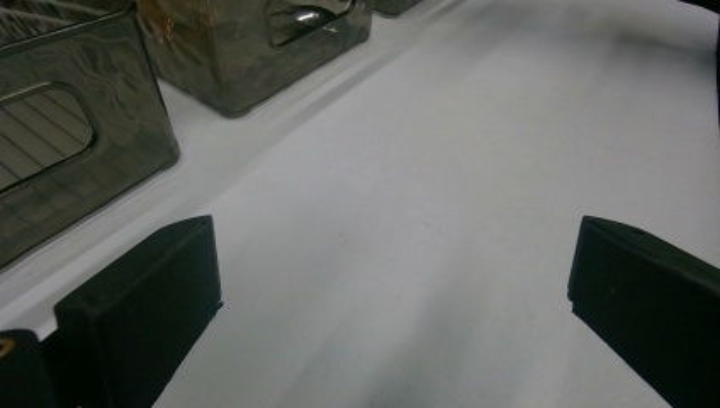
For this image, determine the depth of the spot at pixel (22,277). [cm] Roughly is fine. about 14 centimeters
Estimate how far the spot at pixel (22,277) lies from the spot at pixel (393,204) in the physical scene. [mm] about 159 millimeters
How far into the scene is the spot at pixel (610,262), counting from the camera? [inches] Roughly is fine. about 3 inches
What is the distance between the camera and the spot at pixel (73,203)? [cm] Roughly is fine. about 15 centimeters
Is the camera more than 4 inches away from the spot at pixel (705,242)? yep
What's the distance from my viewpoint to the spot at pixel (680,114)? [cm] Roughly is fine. about 27 centimeters
